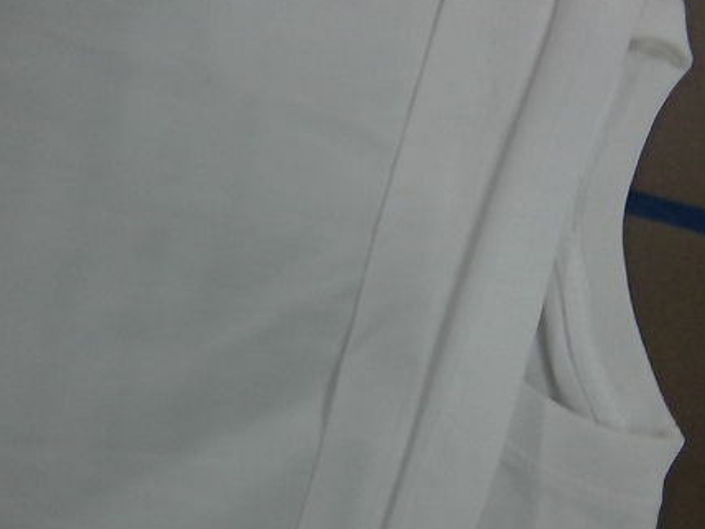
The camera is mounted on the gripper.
The distance between the lens and pixel x=245, y=375 is 24 centimetres.
As far as I can tell, pixel x=150, y=340 is 24 centimetres from the camera.
The scene depth at pixel x=82, y=127 is 24 centimetres.
The estimated depth of pixel x=416, y=464 from the camera is 24 centimetres.
The distance from pixel x=245, y=375 to pixel x=597, y=86 is 17 centimetres.
